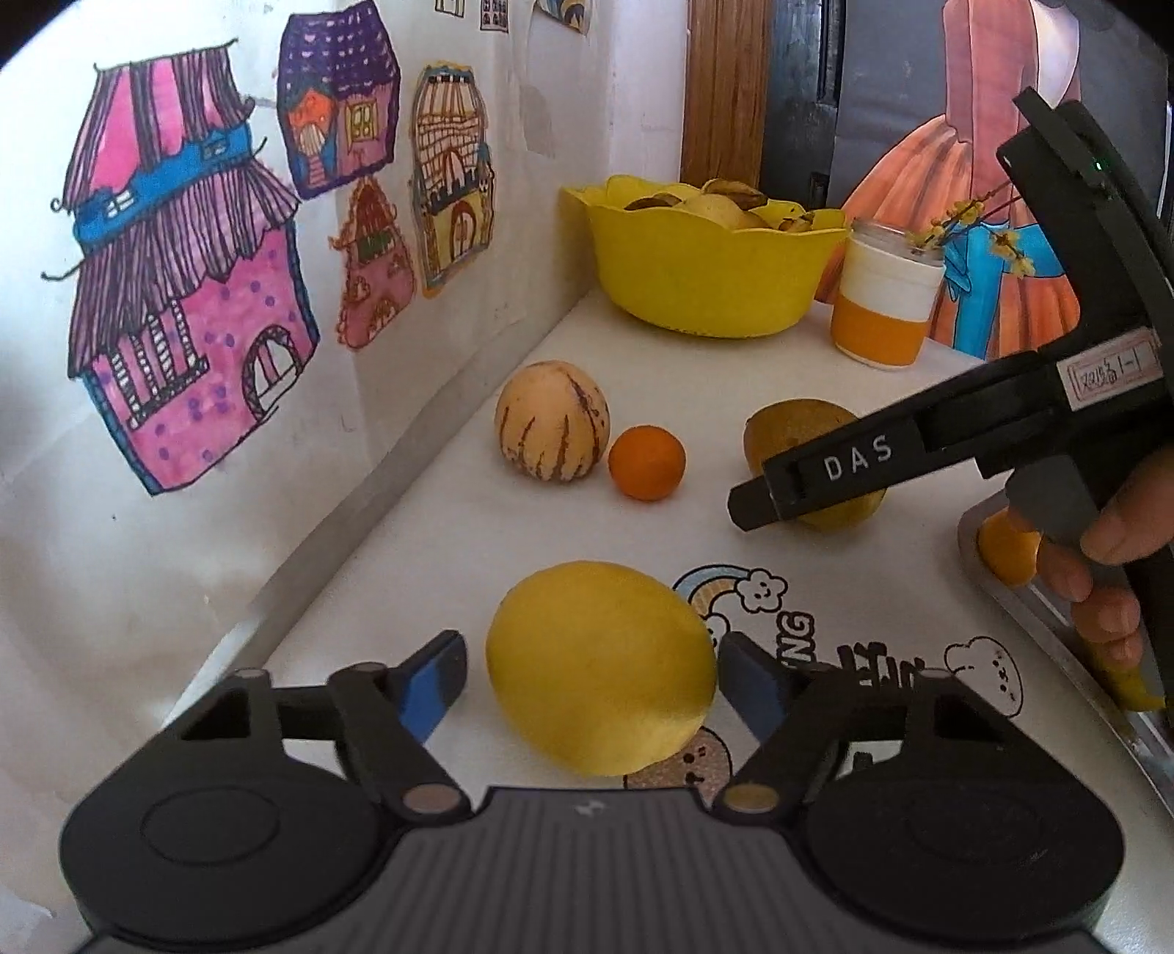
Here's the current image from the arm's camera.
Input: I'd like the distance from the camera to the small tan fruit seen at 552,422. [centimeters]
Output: 22.0 cm
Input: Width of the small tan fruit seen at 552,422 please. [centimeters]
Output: 4.9 cm
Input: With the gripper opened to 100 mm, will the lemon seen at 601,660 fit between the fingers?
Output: yes
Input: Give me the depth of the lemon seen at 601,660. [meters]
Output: 0.117 m
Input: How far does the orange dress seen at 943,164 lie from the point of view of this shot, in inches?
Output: 19.8 in
